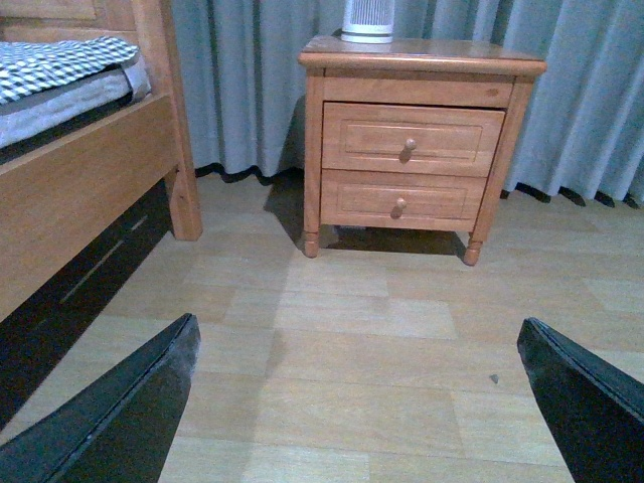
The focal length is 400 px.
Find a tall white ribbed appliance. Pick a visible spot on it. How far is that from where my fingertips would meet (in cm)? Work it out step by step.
Where the fingertips would meet: at (356, 331), depth ≈ 10.2 cm
Tall white ribbed appliance: at (367, 24), depth ≈ 83.0 cm
Forward = object depth − fingertip depth = 83.0 − 10.2 = 72.8 cm
Right of the fingertips ≈ 8.7 cm
Down from the fingertips ≈ -48.5 cm
Distance = √(forward² + right² + down²) = √(72.8² + 8.7² + (-48.5)²) = 87.9 cm
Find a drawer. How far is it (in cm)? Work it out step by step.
Position in the image: (367, 136)
Opposite edges: (323, 135), (496, 144)
Size in pixels = √((496 − 323)² + (144 − 135)²) = 173 px
Physical size ≈ 36.1 cm
Depth = focal length × physical size / size in pixels = 400 × 36.1 / 173 = 83.5 cm
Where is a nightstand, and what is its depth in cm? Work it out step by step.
Position in the image: (415, 120)
Opposite edges: (304, 145), (512, 155)
Size in pixels = √((512 − 304)² + (155 − 145)²) = 208 px
Physical size ≈ 43.5 cm
Depth = focal length × physical size / size in pixels = 400 × 43.5 / 208 = 83.7 cm
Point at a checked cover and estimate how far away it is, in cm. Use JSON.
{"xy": [32, 67], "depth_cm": 55.8}
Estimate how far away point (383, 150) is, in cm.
85.6
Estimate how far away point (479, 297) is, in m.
0.908
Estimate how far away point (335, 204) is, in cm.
93.0
